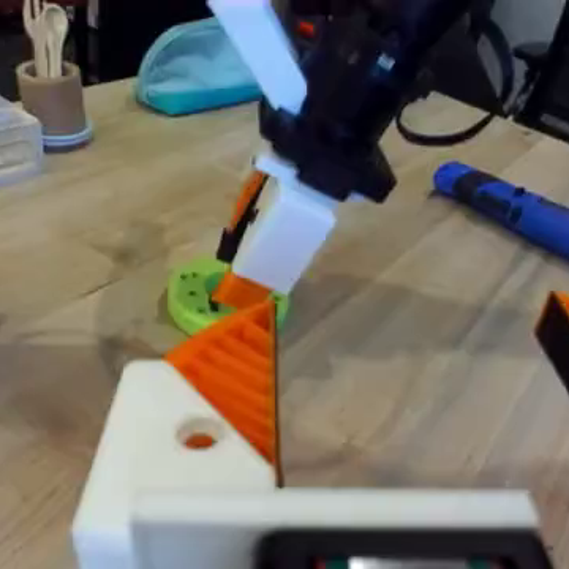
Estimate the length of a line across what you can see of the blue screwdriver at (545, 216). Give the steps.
Actual size ≈ 4.2 cm
Opposite edges: (533, 242), (552, 202)
Size in the image = √((552 - 533)² + (242 - 202)²) = 44 px
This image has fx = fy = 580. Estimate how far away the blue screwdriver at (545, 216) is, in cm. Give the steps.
Distance from the camera = focal length × actual size / size in the image = 580 × 4.2 / 44 = 55.4 cm
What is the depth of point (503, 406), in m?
0.398
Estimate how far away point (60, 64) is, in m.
0.563
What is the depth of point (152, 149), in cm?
61.1
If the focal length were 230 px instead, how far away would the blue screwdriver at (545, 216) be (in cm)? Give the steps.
Distance from the camera = focal length × actual size / size in the image = 230 × 4.2 / 44 = 22.0 cm
